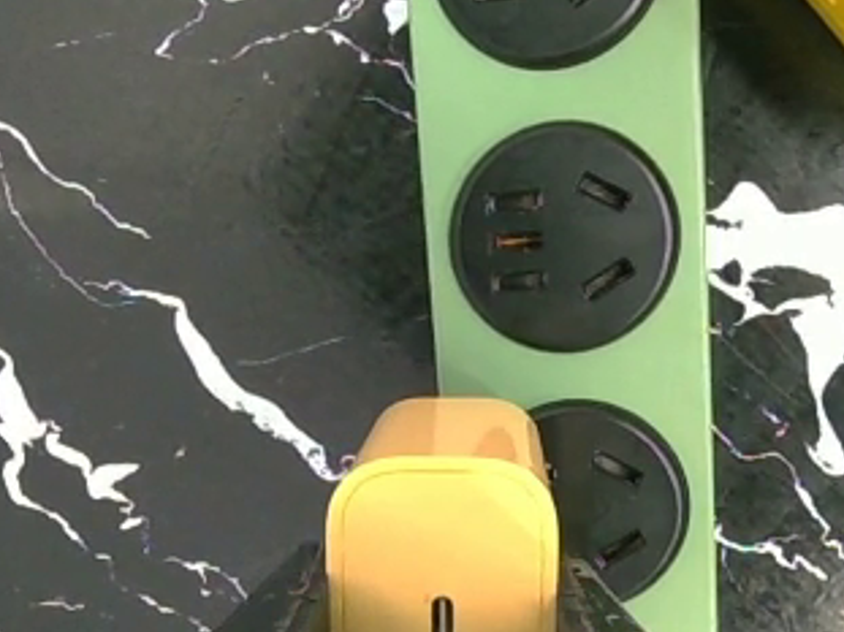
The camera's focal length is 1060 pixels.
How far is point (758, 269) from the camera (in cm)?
19.3
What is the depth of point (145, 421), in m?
0.227
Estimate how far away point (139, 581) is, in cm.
23.5
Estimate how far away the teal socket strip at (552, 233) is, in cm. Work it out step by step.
True size ≈ 4.5 cm
Endpoints: (427, 239), (703, 228)
Size in the image = √((703 − 427)² + (239 − 228)²) = 276 px
Depth = focal length × true size ÷ size in the image = 1060 × 4.5 ÷ 276 = 17.3 cm
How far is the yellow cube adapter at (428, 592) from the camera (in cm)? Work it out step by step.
True size ≈ 2.7 cm
Endpoints: (329, 592), (554, 592)
Size in the image = 554 − 329 = 225 px
Depth = focal length × true size ÷ size in the image = 1060 × 2.7 ÷ 225 = 12.7 cm
